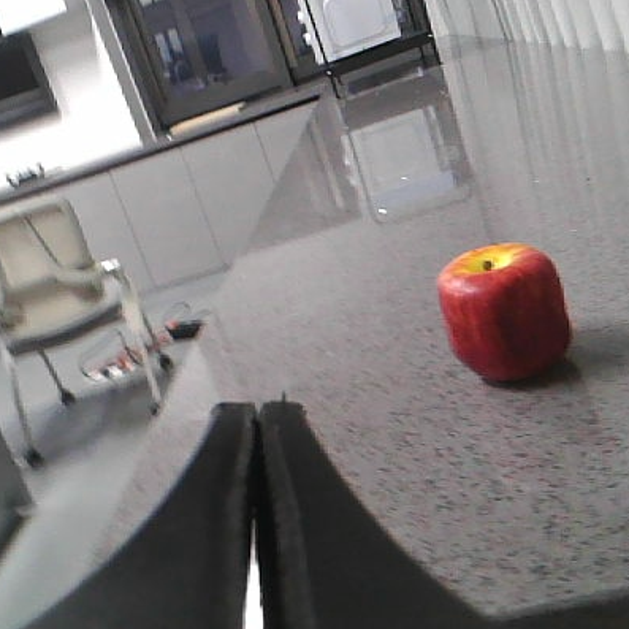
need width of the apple 5.9 cm.
